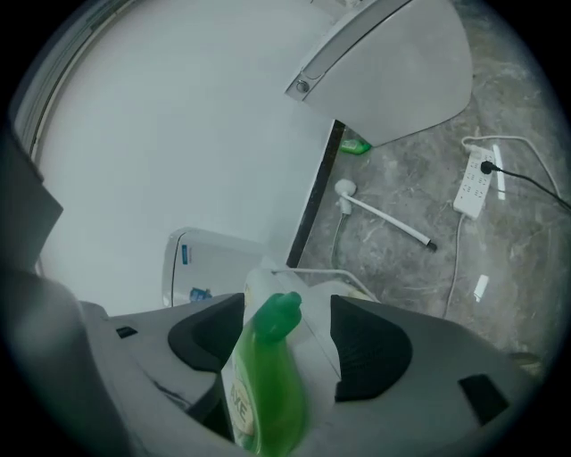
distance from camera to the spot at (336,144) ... 84.3 cm
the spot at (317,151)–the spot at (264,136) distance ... 36.8 cm
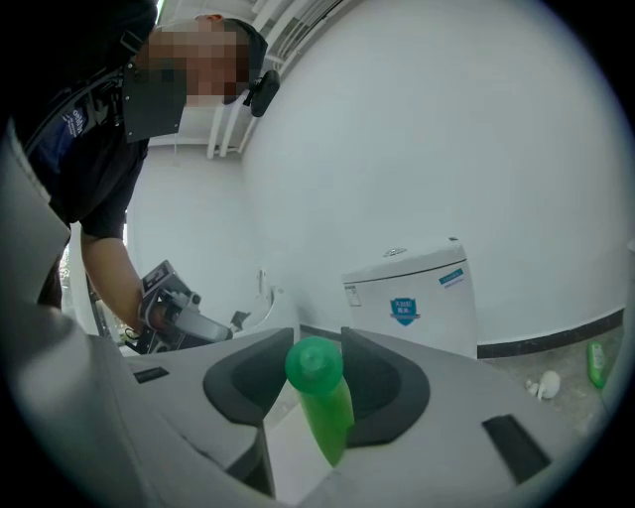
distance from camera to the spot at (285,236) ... 146.5 cm
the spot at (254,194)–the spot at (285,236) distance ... 89.8 cm
